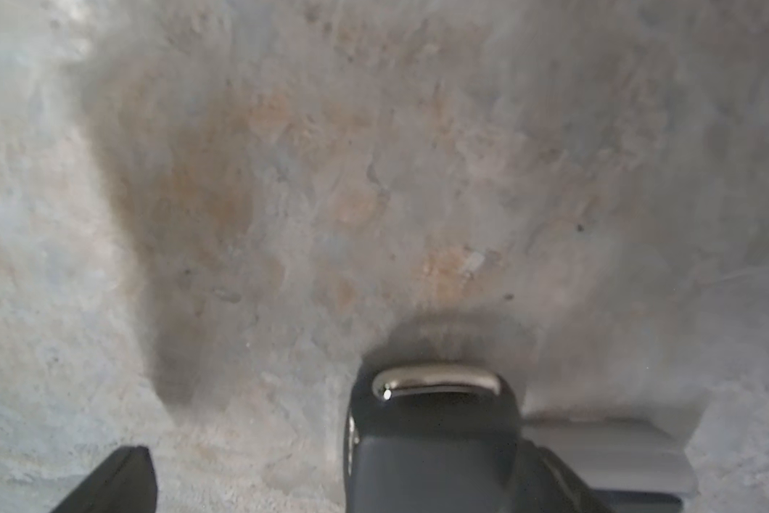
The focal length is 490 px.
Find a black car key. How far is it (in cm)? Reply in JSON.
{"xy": [432, 433], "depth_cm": 8.4}
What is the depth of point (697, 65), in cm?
6.2
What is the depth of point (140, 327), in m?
0.086
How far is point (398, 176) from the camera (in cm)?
6.9
